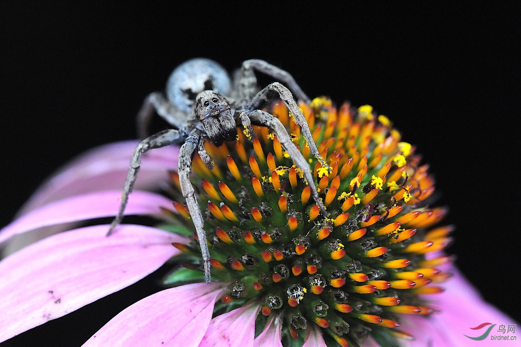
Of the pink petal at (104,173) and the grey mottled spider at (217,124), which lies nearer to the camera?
The grey mottled spider
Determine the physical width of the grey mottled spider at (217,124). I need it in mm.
Approx. 28 mm
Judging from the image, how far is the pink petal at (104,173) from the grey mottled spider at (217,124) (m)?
Approx. 0.030 m
